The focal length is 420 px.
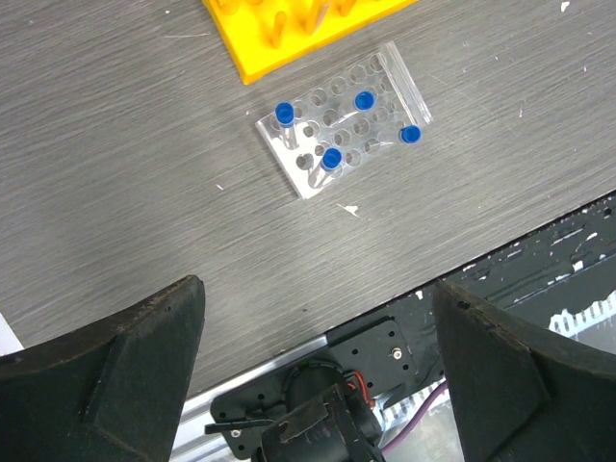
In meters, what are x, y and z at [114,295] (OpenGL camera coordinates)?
(-0.174, -0.058, -0.378)

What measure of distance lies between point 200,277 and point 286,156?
0.14 metres

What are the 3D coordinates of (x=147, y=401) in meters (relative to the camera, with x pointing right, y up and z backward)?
(-0.039, -0.042, -0.103)

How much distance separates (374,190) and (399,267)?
8.0 cm

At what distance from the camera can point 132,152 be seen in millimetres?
361

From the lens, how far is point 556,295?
1.401 ft

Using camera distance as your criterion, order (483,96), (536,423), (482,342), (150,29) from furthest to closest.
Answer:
(483,96) > (150,29) > (482,342) > (536,423)

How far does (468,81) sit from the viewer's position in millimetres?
384

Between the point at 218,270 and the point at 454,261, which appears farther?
the point at 454,261

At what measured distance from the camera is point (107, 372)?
8.4cm

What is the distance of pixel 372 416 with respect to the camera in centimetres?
29.2

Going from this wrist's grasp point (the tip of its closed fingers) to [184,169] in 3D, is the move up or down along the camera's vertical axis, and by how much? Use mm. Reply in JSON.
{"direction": "up", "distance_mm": 72}

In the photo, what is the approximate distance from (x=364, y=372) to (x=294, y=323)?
87 mm

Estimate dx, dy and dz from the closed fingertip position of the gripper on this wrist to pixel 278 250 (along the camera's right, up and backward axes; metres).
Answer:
(-0.030, 0.000, -0.240)

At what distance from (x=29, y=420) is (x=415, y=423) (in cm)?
41.3

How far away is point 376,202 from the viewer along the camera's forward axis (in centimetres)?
39.3

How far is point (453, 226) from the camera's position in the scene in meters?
0.41

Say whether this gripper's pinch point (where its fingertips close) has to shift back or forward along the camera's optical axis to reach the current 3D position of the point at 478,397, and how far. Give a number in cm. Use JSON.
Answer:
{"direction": "back", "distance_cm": 4.7}

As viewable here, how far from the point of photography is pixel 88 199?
36.3 centimetres

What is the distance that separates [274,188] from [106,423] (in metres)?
0.31

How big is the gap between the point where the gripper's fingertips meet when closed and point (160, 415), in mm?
65

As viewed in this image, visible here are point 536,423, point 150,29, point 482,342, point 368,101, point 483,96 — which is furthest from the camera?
point 483,96

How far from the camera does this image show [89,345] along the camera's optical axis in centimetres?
8.5

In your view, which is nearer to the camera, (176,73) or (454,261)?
(176,73)

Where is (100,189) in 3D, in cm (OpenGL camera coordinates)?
(-17.8, 3.6, -36.3)

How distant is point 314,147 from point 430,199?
4.99 inches

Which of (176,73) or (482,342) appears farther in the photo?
(176,73)
